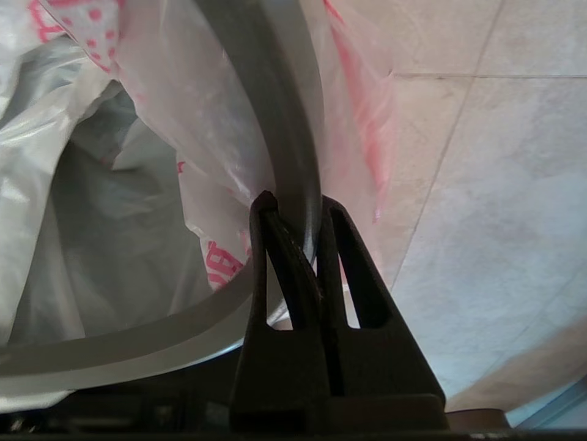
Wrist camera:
what depth is point <69, 269> at
Tell me briefly. Answer: Estimated at 21.3 centimetres.
Depth estimate for point <435, 231>, please. Tell me briefly. Answer: About 56.1 centimetres from the camera.
Compute the depth of point <583, 35> in camera coordinates. Tell me briefly. Answer: 37.8 centimetres from the camera.
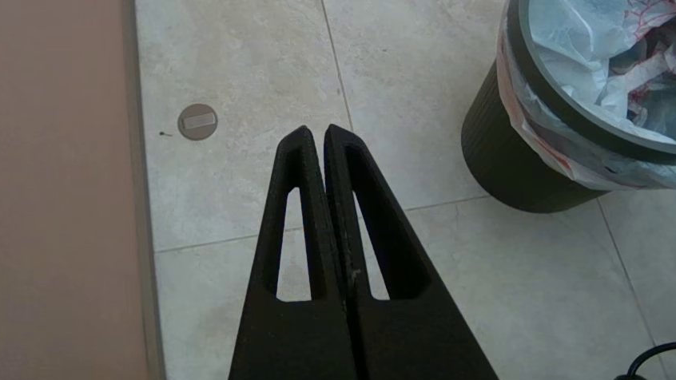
what depth is the bin at <499, 152> at
Tell me briefly. Answer: Estimated at 64.8 centimetres.
Depth estimate for point <602, 328>, please. Tell me briefly. Answer: About 68.8 centimetres from the camera.
Compute the depth of point <241, 17> in camera coordinates. Tell me briefly. Answer: 82.9 centimetres from the camera.
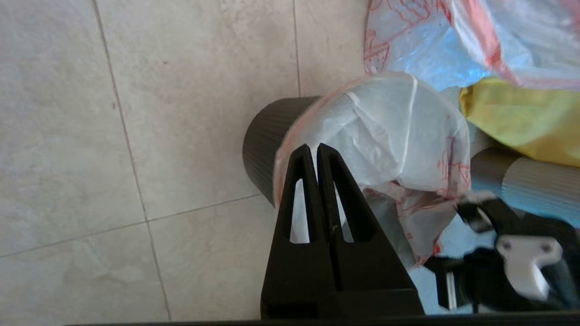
what depth is the yellow tote bag at <521, 119> at
Tell me briefly. Answer: Estimated at 66.6 centimetres.
Depth estimate for point <315, 95>, please. Tell me briefly. Answer: About 58.3 centimetres from the camera.
Compute the depth of point <178, 188> in camera coordinates. Tell me briefly. Answer: 51.9 centimetres from the camera.
